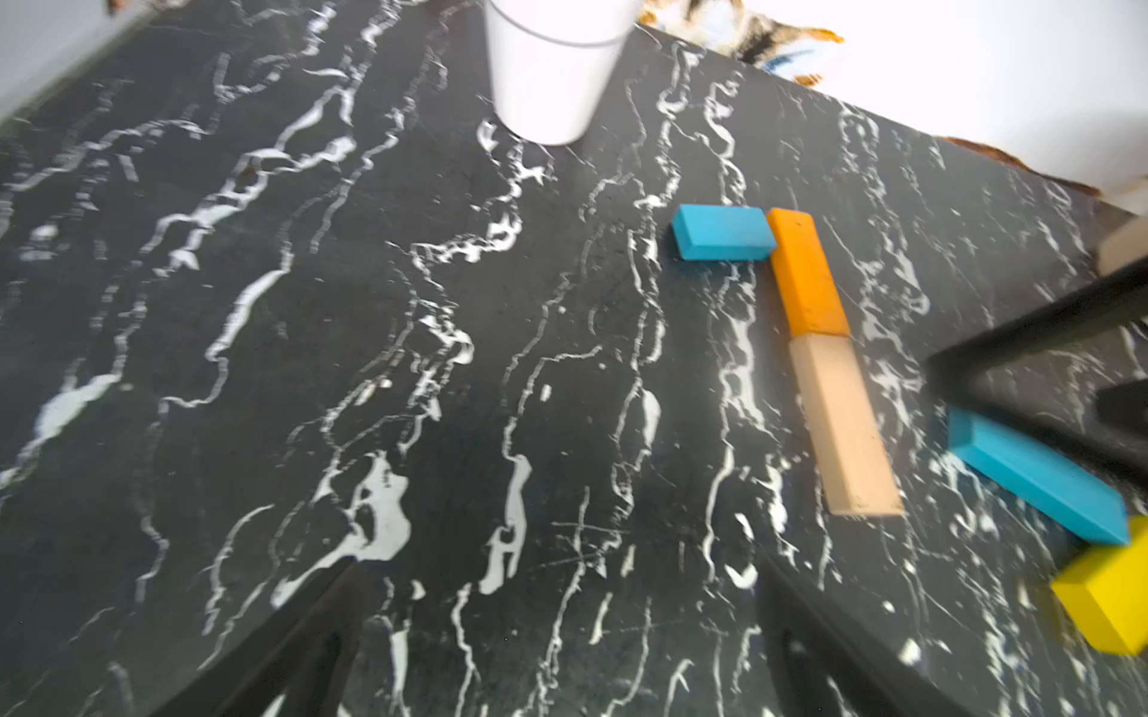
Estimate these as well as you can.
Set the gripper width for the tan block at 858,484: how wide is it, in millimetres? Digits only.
35

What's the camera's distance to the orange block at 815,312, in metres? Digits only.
0.237

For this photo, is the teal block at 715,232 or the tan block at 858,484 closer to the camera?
tan block

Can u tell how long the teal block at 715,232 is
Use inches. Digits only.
2.5

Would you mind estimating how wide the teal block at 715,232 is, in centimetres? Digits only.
3.4

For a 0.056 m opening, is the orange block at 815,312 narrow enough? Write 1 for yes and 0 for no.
1

